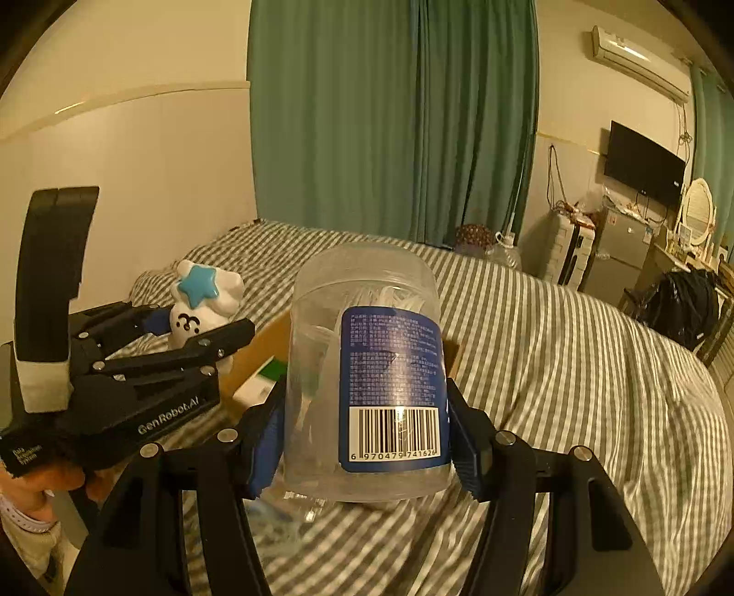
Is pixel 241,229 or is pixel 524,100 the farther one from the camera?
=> Pixel 524,100.
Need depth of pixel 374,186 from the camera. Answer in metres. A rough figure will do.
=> Approx. 1.6 m.
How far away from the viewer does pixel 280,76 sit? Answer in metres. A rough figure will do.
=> Approx. 0.8 m.
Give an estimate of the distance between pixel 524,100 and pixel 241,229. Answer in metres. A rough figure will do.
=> Approx. 2.2 m.
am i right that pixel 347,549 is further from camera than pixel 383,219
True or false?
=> False.
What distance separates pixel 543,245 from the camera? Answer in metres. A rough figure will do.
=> Approx. 1.9 m.
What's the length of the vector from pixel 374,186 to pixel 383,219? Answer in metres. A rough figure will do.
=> Approx. 0.3 m.
